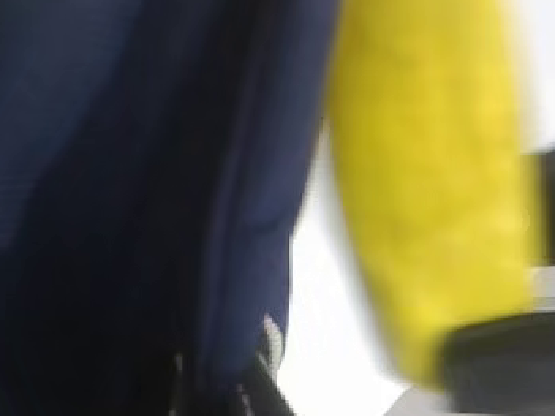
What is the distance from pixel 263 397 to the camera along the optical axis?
10.0 cm

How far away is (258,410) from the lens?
97 mm

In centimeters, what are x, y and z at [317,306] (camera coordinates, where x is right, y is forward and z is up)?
(2.2, 44.3, -5.5)

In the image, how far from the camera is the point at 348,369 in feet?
1.521

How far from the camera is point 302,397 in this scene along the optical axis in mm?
429

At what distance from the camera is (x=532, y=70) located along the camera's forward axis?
69.0 cm

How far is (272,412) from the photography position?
97 mm

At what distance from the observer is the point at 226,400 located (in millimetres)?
103

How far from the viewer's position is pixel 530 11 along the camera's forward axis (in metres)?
0.696

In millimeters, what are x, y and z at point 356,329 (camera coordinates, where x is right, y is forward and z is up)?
(47, 472, -73)

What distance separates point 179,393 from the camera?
0.102 m
